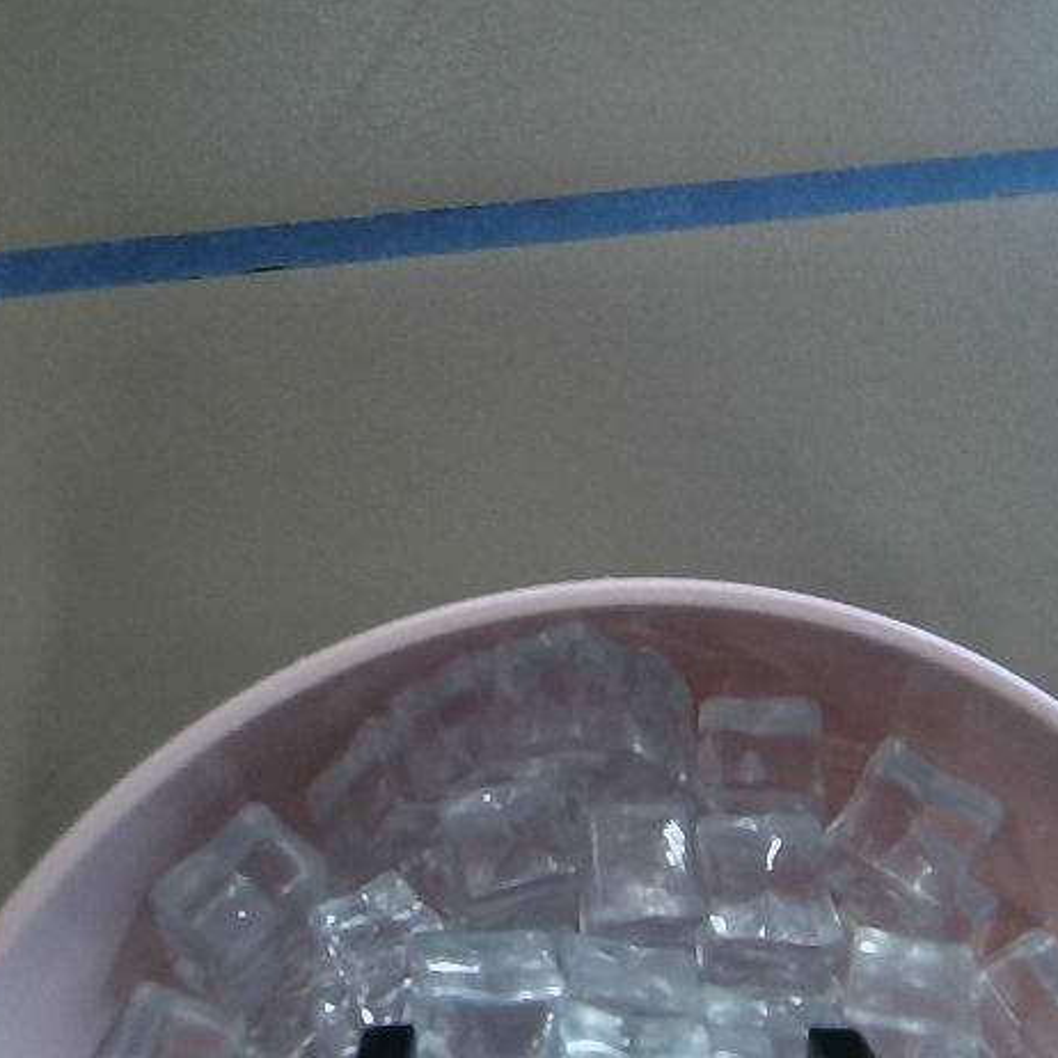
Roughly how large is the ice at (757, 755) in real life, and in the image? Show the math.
True size ≈ 2.3 cm
Edge pixels: (697, 754), (820, 758)
Size in pixels = sqrt((820 - 697)^2 + (758 - 754)^2) = 123 px
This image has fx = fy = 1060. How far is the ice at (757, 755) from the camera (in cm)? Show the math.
Depth = focal length * true size / size in pixels = 1060 * 2.3 / 123 = 19.8 cm
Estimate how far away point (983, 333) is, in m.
0.245
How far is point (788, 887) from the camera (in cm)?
18.2
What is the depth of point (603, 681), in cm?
17.2
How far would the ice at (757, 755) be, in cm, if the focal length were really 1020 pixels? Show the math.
Depth = focal length * true size / size in pixels = 1020 * 2.3 / 123 = 19.1 cm
